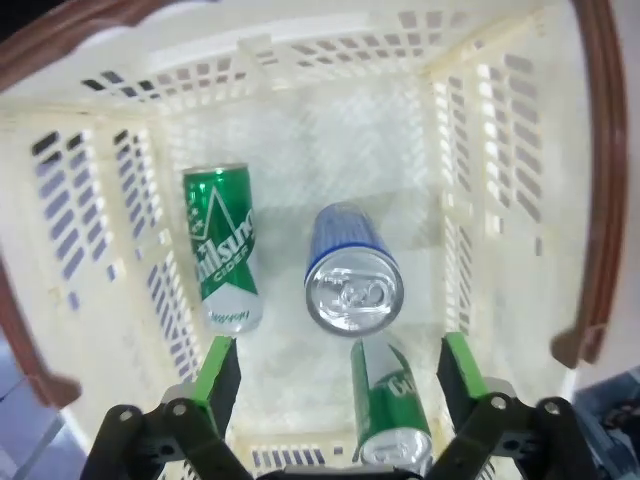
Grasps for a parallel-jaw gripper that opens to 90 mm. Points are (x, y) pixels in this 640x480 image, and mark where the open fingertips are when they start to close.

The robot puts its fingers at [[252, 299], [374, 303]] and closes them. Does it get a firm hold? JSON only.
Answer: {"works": false, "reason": "finger_hits_object"}

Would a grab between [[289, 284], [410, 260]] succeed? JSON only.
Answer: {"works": true}

